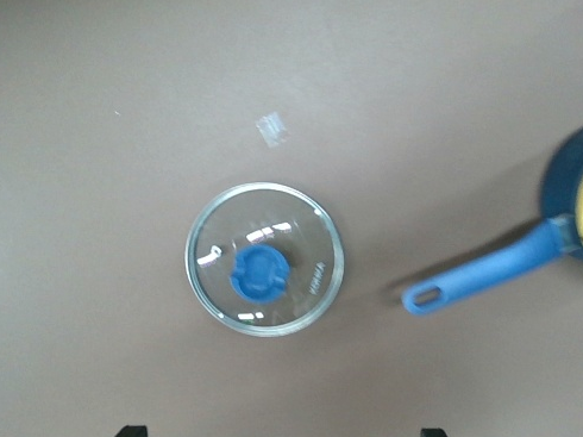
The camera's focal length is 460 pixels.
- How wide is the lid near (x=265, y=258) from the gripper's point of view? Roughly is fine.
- 7 in or so.
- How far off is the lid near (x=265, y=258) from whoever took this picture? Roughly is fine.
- Approximately 18 in.
